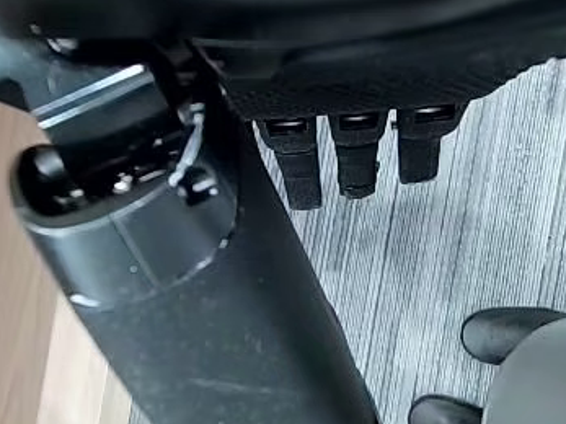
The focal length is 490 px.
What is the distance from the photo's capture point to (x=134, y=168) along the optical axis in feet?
0.205

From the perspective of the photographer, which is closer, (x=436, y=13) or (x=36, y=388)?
(x=436, y=13)

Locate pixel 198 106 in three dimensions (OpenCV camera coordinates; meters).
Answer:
(-0.011, -0.013, 0.064)

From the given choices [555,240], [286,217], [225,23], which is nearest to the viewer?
[225,23]

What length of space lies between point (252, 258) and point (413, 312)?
500mm

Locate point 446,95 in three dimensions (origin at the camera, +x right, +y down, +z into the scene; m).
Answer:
(0.025, -0.017, 0.075)

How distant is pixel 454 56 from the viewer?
6.3 centimetres

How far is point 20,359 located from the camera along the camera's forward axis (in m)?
0.523

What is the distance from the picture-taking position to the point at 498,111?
540 mm

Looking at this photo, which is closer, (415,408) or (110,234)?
(110,234)

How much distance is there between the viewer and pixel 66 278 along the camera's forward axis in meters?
0.061

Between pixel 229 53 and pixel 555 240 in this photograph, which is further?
pixel 555 240

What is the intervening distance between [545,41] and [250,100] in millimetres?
39

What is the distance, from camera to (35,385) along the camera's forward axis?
1.685 feet

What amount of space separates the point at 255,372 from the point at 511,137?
1.761ft

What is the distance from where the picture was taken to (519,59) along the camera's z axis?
6.6cm

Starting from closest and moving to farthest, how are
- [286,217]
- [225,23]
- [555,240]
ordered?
[225,23], [286,217], [555,240]

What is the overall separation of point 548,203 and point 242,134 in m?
0.532

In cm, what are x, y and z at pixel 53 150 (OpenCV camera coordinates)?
(-2.9, -0.7, 6.3)

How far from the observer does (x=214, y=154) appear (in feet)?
0.208

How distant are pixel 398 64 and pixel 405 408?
20.95 inches

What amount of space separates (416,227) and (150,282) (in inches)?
19.97

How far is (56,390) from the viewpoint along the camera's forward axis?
1.658 feet
